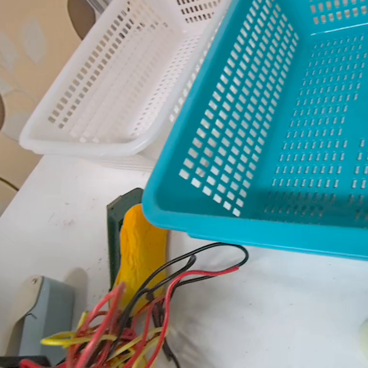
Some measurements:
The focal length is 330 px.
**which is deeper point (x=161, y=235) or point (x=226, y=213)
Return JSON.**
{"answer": "point (x=161, y=235)"}

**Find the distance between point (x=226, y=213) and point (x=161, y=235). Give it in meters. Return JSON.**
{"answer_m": 0.097}

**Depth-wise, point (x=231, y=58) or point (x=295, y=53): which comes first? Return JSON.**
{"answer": "point (x=231, y=58)"}

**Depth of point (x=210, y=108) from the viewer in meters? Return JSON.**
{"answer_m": 0.328}

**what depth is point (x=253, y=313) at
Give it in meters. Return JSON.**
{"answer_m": 0.286}

